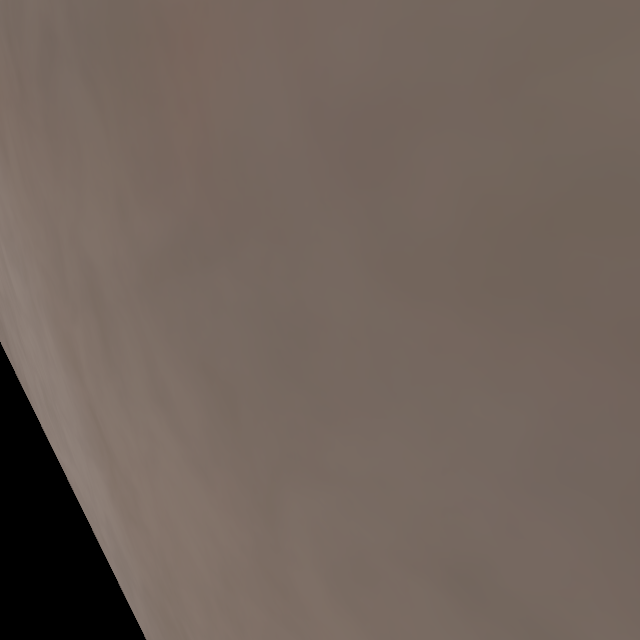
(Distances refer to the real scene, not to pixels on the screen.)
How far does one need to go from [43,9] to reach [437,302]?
2.981ft

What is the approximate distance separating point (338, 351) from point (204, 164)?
0.907ft

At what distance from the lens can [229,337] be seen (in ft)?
1.638

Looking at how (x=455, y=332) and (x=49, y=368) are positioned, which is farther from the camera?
(x=49, y=368)

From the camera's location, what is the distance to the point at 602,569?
239 millimetres

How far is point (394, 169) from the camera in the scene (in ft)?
0.897

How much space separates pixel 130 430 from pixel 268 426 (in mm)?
663

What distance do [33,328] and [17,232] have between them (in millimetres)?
525

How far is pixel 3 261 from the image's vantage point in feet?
6.311

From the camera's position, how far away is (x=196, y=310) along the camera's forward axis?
0.547 meters

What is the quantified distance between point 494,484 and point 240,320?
12.71 inches

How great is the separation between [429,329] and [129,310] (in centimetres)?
66.0

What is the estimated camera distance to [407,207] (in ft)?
0.897

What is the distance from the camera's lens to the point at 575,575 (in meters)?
0.252

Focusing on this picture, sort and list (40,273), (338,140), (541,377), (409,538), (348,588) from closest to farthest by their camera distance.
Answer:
(541,377), (338,140), (409,538), (348,588), (40,273)

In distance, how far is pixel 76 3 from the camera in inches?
22.86

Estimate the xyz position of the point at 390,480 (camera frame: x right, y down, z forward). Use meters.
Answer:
(0.067, 0.152, 0.353)

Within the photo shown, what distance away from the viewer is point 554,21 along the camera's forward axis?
0.628ft

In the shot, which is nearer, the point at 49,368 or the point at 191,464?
the point at 191,464

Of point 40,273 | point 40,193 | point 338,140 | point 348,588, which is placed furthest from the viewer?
point 40,273

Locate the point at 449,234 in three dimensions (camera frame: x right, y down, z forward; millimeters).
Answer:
(89, -59, 256)

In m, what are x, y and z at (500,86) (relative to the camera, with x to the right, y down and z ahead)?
(0.104, -0.134, 0.215)

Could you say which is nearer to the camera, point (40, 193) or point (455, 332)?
point (455, 332)
